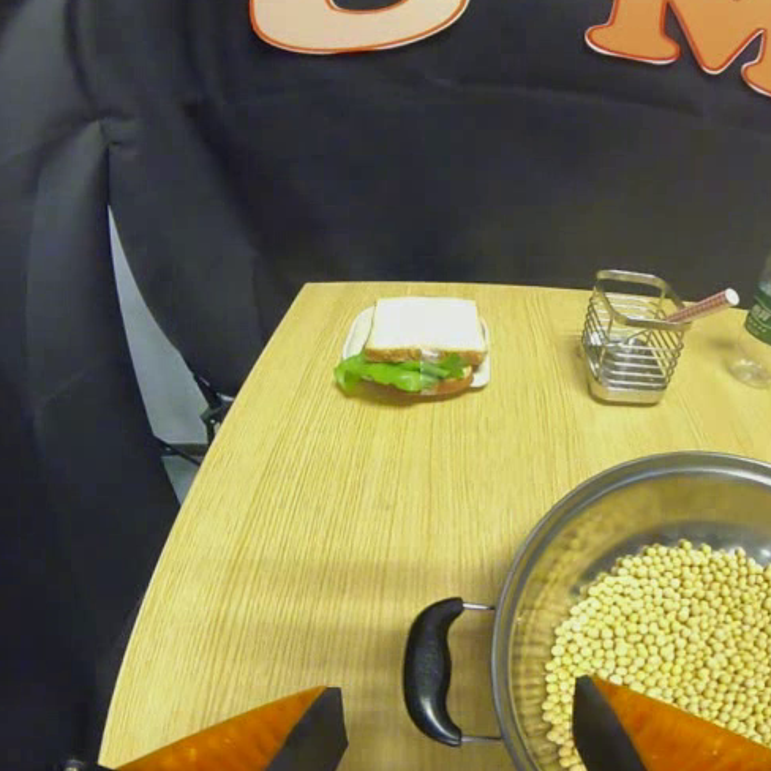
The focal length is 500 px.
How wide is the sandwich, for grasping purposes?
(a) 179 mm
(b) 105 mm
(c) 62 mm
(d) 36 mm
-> (b) 105 mm
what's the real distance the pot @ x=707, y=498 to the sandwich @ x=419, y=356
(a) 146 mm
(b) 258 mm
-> (b) 258 mm
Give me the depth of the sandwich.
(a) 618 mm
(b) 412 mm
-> (b) 412 mm
